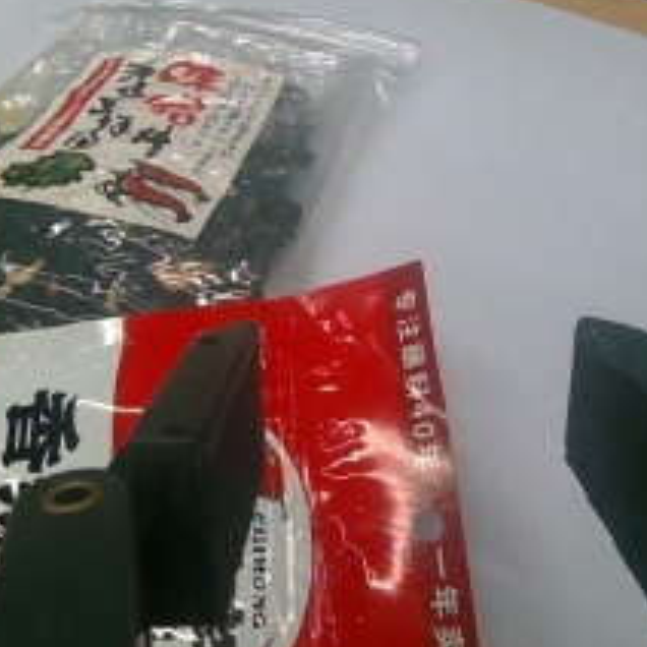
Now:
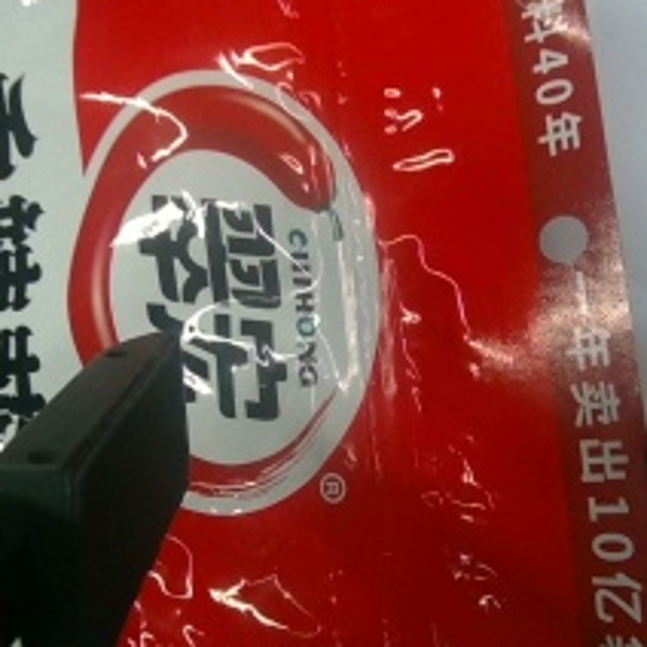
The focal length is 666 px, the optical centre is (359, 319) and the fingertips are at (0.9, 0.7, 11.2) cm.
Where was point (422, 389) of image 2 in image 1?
[337, 630]
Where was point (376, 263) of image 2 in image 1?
[311, 539]
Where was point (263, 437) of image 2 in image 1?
out of view
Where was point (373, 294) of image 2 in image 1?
[308, 561]
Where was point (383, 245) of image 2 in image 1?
[315, 525]
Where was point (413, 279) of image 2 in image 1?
[334, 550]
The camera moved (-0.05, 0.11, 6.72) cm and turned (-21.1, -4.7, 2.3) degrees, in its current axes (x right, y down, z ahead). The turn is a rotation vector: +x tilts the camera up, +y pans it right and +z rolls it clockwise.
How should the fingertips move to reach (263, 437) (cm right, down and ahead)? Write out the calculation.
In image 1: out of view, so can't triangulate
Depth by eye ≈ 13.6 cm
Right of the camera = (x - centre x) × depth / focal length = (263 - 359) × 13.6 / 666 = -2.0 cm
Down from the camera = (y - centre y) × depth / focal length = (437 - 319) × 13.6 / 666 = 2.4 cm
Offset = (right, down, depth) - fingertips = (-2.0, 2.4, 13.6) - (0.9, 0.7, 11.2) = (-2.9, 1.7, 2.4) cm
Is that point where the fingertips would close? no
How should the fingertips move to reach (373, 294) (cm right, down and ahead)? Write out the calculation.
In image 1: (308, 561)
Lens distortion: small, but the shift is too small to rely on once the turn is undone
Depth by eye ≈ 13.9 cm
Right of the camera = (x - centre x) × depth / focal length = (373 - 359) × 13.9 / 666 = 0.3 cm
Down from the camera = (y - centre y) × depth / focal length = (294 - 319) × 13.9 / 666 = -0.5 cm
Offset = (right, down, depth) - fingertips = (0.3, -0.5, 13.9) - (0.9, 0.7, 11.2) = (-0.6, -1.2, 2.7) cm
Is that point where the fingertips would close? no
